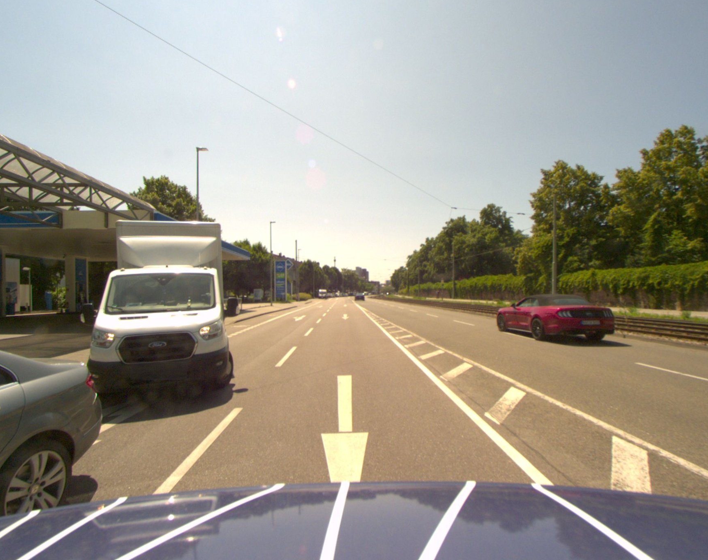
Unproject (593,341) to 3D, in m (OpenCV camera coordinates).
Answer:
(5.68, 1.48, 8.91)

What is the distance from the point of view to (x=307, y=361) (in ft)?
30.1

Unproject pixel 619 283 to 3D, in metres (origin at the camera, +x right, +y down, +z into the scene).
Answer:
(19.98, 0.33, 28.54)

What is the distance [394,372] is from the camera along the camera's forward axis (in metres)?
7.60

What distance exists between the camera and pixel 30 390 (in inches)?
102

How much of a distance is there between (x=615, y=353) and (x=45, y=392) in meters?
11.2

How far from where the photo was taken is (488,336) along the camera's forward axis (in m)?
13.2

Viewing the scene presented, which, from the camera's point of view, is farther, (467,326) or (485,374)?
(467,326)

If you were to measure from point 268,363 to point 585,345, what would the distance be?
25.7 feet

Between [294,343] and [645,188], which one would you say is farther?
[645,188]

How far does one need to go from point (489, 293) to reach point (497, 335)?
4264 centimetres

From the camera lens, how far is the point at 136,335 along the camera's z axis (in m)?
5.19

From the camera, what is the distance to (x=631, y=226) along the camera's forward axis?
33.6 meters

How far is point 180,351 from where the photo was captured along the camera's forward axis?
5.24 meters

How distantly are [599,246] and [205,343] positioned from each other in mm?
39805

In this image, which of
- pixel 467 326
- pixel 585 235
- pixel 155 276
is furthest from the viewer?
pixel 585 235

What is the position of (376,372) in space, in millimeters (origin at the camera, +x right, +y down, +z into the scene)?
(452, 1913, 7604)

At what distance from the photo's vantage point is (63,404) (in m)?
2.74

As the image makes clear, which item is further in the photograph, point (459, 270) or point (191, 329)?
point (459, 270)

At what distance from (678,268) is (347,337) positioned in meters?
23.2

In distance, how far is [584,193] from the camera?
129 feet

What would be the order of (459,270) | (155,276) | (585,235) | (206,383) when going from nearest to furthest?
1. (206,383)
2. (155,276)
3. (585,235)
4. (459,270)

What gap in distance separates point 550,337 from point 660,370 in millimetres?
3212
